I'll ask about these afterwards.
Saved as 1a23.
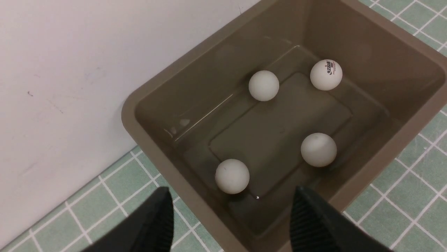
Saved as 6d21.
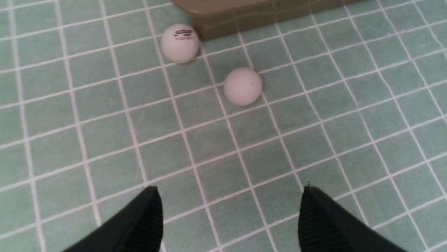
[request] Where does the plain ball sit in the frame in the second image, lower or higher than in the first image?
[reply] higher
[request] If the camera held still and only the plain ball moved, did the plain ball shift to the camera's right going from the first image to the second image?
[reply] no
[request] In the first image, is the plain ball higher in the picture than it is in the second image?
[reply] no
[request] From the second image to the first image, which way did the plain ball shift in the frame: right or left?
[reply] right
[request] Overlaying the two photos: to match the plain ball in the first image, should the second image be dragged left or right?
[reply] right
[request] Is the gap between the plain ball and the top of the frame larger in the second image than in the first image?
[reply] no
